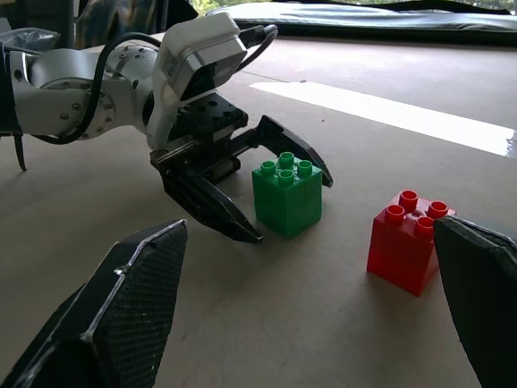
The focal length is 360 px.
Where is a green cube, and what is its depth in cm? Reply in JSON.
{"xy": [287, 181], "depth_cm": 21.5}
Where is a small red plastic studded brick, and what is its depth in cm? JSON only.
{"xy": [402, 257], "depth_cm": 18.3}
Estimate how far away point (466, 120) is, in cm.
37.2
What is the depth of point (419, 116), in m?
0.38
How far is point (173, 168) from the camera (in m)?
0.23
